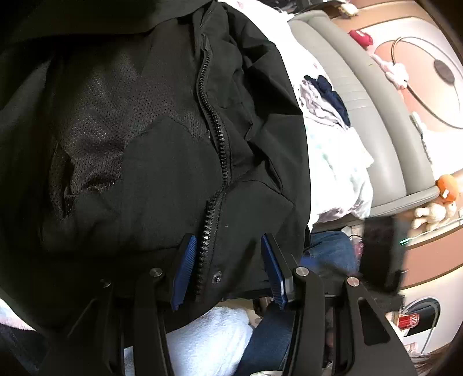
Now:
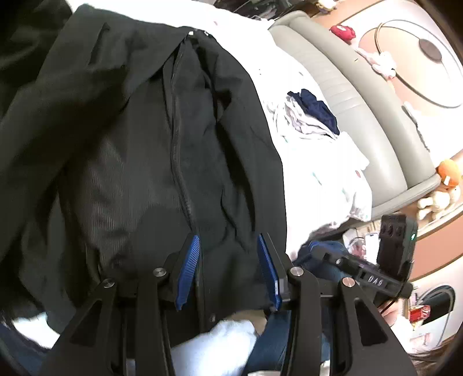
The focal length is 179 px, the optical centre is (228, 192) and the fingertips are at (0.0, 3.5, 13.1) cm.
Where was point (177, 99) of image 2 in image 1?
[206, 39]
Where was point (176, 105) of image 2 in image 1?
[205, 42]
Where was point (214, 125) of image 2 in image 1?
[241, 72]
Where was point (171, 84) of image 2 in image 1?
[200, 28]
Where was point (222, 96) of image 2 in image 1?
[251, 52]
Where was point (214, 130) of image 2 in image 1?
[241, 77]
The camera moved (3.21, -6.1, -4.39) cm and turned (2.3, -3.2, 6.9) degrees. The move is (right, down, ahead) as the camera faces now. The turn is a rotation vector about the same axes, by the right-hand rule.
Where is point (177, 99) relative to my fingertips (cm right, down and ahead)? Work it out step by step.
Match in image 1: (206, 39)
Lens distortion: too large to triangulate
Depth: about 22.7 cm
Right of the camera: about -7.3 cm
Down from the camera: about -13.5 cm
From the fingertips = (right, down, depth) - fingertips = (-7.3, -13.5, 22.7) - (0.0, 3.5, 13.1) = (-7.3, -17.0, 9.6) cm
Would the fingertips close on that exact spot? no
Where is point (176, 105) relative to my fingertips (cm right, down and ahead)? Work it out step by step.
Match in image 1: (205, 42)
Lens distortion: too large to triangulate
Depth: about 22.4 cm
Right of the camera: about -7.3 cm
Down from the camera: about -12.4 cm
From the fingertips = (right, down, depth) - fingertips = (-7.3, -12.4, 22.4) - (0.0, 3.5, 13.1) = (-7.3, -15.9, 9.3) cm
Would the fingertips close on that exact spot? no
